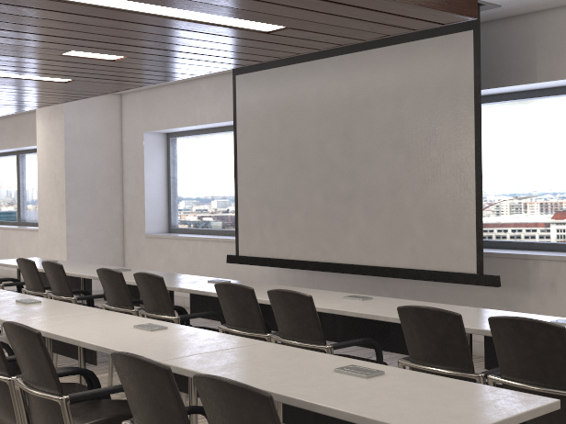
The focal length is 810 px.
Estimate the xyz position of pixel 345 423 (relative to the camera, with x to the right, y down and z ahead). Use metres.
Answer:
(0.26, 0.87, 3.34)

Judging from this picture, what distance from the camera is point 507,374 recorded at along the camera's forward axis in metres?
3.49

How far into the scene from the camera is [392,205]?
7.02 metres

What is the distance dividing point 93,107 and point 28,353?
8537mm

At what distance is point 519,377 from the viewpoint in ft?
11.2

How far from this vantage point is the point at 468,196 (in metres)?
6.39

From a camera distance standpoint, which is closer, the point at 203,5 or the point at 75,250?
the point at 203,5

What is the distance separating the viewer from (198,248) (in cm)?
1048

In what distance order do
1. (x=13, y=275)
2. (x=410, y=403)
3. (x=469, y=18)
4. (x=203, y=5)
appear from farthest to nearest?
(x=13, y=275) → (x=469, y=18) → (x=203, y=5) → (x=410, y=403)

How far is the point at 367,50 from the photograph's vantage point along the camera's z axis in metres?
7.20

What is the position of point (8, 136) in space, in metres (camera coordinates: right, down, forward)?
(-4.97, -1.38, 15.13)

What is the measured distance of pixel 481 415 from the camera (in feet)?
8.02

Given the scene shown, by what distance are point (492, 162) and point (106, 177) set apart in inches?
244

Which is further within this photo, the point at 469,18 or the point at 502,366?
the point at 469,18

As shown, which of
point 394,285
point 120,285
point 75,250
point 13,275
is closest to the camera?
point 120,285

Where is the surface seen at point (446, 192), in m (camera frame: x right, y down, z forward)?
(1.33, -0.16, 6.56)

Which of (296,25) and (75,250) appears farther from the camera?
(75,250)

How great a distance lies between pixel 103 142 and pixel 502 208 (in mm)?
6379

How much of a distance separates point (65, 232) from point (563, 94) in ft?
23.6

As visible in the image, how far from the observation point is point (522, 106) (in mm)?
7192

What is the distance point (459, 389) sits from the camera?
2766 mm

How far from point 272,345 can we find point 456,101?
3466 mm

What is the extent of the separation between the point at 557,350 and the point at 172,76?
456 cm
